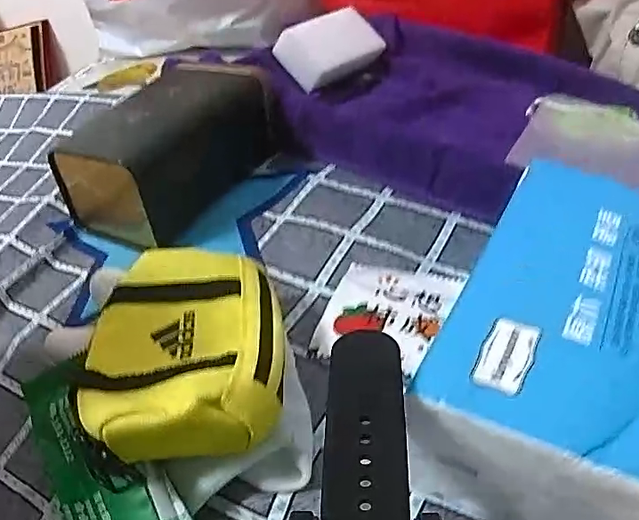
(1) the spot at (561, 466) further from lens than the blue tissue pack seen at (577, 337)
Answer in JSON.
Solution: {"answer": false}
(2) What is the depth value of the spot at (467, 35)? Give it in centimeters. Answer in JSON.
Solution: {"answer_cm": 45.0}
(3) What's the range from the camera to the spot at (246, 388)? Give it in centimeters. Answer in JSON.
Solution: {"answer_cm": 16.8}
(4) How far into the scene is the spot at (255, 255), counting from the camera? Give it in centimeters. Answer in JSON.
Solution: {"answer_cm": 28.8}
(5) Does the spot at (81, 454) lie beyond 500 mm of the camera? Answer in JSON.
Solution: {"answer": false}
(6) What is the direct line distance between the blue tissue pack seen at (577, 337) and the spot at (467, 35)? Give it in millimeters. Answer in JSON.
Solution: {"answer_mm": 374}
